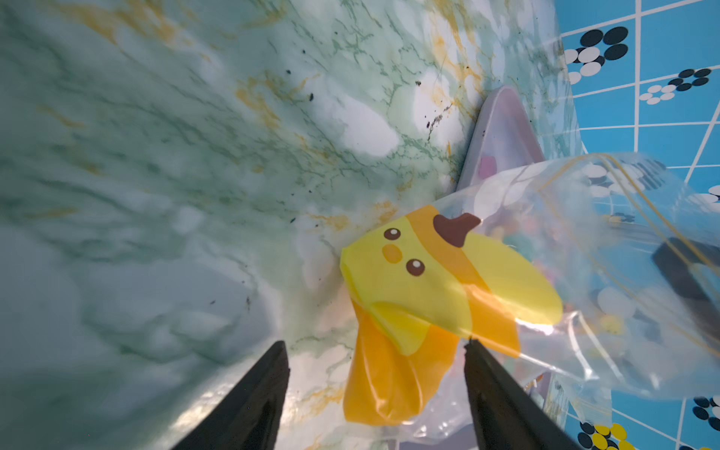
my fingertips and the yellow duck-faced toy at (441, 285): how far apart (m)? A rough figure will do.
0.04
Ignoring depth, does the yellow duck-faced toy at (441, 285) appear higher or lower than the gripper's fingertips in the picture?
higher
